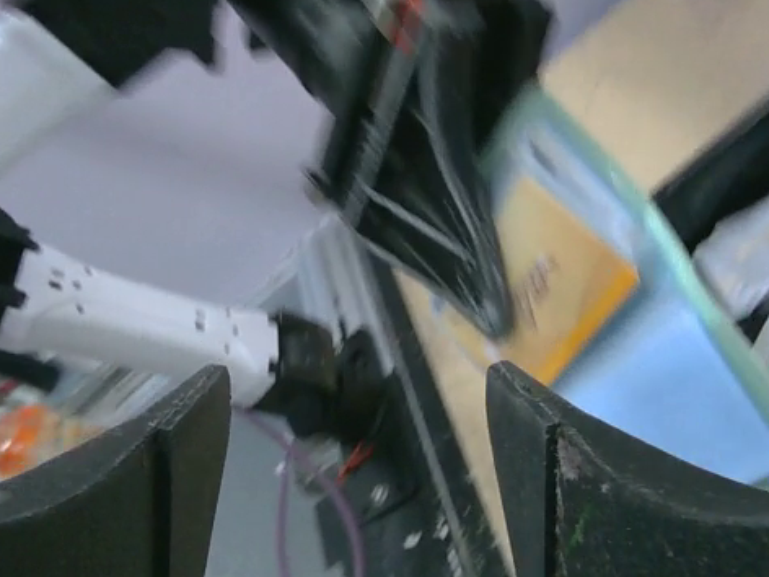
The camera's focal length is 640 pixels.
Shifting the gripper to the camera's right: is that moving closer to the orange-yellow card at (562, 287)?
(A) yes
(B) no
A
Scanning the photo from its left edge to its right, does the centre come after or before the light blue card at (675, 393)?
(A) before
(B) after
A
